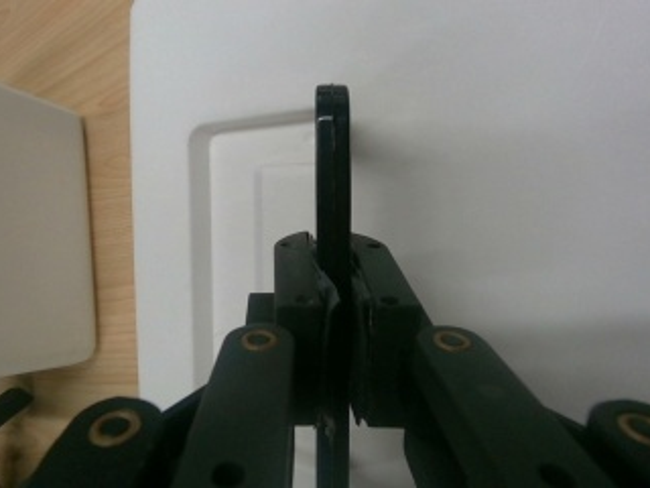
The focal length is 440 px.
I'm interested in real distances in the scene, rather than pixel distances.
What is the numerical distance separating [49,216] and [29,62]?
0.740 ft

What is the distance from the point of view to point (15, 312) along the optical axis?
283 mm

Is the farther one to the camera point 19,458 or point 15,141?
point 19,458

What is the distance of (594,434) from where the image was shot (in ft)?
0.195

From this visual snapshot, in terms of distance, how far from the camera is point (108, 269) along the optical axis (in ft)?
1.119

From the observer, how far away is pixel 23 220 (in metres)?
0.300

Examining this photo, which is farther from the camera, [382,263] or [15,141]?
[15,141]

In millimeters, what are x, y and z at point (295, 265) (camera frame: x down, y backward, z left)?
(4, -92, 6)

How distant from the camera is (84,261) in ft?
1.110

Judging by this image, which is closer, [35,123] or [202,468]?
[202,468]

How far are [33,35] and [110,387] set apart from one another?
1.216ft

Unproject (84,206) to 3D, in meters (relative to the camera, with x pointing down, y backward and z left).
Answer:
(-0.031, -0.351, 0.201)

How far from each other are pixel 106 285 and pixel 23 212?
0.266ft

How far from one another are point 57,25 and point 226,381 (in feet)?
1.595

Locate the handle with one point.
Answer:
(330, 184)

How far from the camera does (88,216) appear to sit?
1.155ft

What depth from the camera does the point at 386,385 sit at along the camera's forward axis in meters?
0.079

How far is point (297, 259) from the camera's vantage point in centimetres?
9.5
